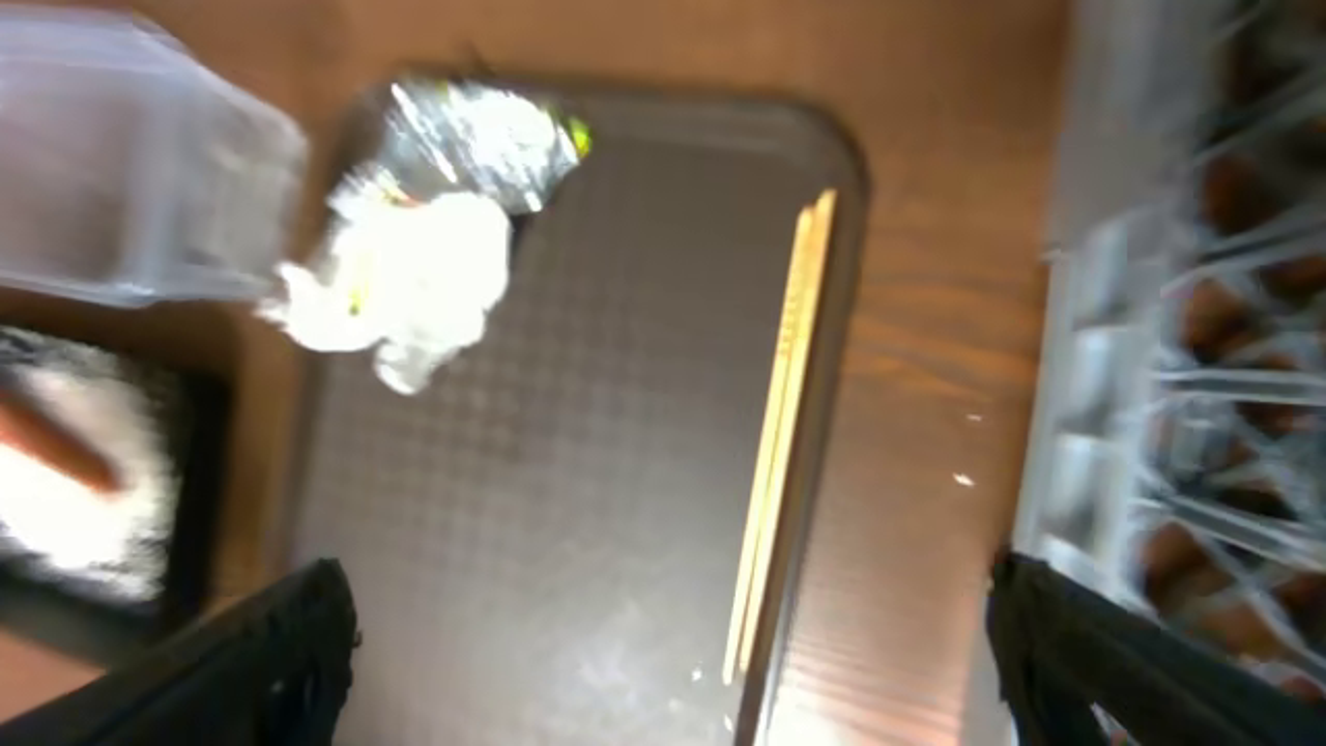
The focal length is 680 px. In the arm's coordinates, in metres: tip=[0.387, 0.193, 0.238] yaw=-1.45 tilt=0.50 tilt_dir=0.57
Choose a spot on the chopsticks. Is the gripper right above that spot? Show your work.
Chopsticks: pixel (784, 434)
Spot straight below the gripper: (773, 449)
Offset right in the image: about 0.005 m
Offset up in the image: about 0.007 m
Image right, in the arm's axes = (cos(yaw), sin(yaw)) = (cos(-1.45), sin(-1.45)) = (0.121, -0.993)
Image up, in the arm's axes = (-sin(yaw), cos(yaw)) = (0.993, 0.121)
Move = offset right * image right + offset up * image up = 0.005 * (0.121, -0.993) + 0.007 * (0.993, 0.121) = (0.008, -0.004) m
Target = tip + move = (0.387, 0.193) + (0.008, -0.004) = (0.395, 0.189) m
Distance to move = sqrt(0.008^2 + (-0.004)^2) = 0.009 m
Lined up (within 0.02 m)? 0.009 < 0.02, so yes
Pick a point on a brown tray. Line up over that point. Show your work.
Brown tray: pixel (560, 477)
Spot straight below the gripper: (773, 449)
Offset right in the image: about -0.113 m
Offset up in the image: about -0.019 m
Image right, in the arm's axes = (cos(yaw), sin(yaw)) = (cos(-1.45), sin(-1.45)) = (0.121, -0.993)
Image up, in the arm's axes = (-sin(yaw), cos(yaw)) = (0.993, 0.121)
Move = offset right * image right + offset up * image up = -0.113 * (0.121, -0.993) + (-0.019) * (0.993, 0.121) = (-0.033, 0.110) m
Target = tip + move = (0.387, 0.193) + (-0.033, 0.110) = (0.354, 0.303) m
Distance to move = sqrt((-0.033)^2 + 0.110^2) = 0.115 m
Lined up before the move (within 0.02 m)? 0.115 >= 0.02, so no
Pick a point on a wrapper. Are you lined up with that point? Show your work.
Wrapper: pixel (477, 135)
Spot straight below the gripper: (773, 449)
Offset right in the image: about -0.149 m
Offset up in the image: about 0.158 m
Image right, in the arm's axes = (cos(yaw), sin(yaw)) = (cos(-1.45), sin(-1.45)) = (0.121, -0.993)
Image up, in the arm's axes = (-sin(yaw), cos(yaw)) = (0.993, 0.121)
Move = offset right * image right + offset up * image up = -0.149 * (0.121, -0.993) + 0.158 * (0.993, 0.121) = (0.139, 0.167) m
Target = tip + move = (0.387, 0.193) + (0.139, 0.167) = (0.526, 0.360) m
Distance to move = sqrt(0.139^2 + 0.167^2) = 0.217 m
Lined up (within 0.02 m)? 0.217 >= 0.02, so no
